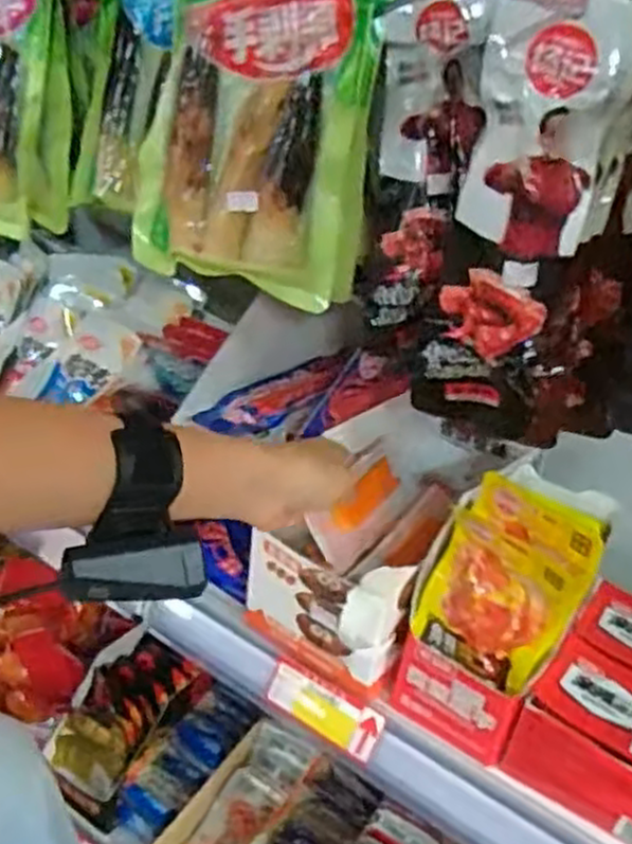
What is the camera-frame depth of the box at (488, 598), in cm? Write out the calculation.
Edge pixels: (559, 486), (423, 728)
True size across the line of sight ≈ 17.4 cm
Apparent size = sqrt((559 - 423)^2 + (728 - 486)^2) = 278 px
Focal length ≈ 820 px
Distance from the camera = focal length * true size / apparent size = 820 * 17.4 / 278 = 51.3 cm
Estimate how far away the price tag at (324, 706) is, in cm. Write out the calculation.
Edge pixels: (269, 683), (378, 742)
True size across the line of sight ≈ 8.5 cm
Apparent size = sqrt((378 - 269)^2 + (742 - 683)^2) = 124 px
Distance from the camera = focal length * true size / apparent size = 820 * 8.5 / 124 = 56.2 cm
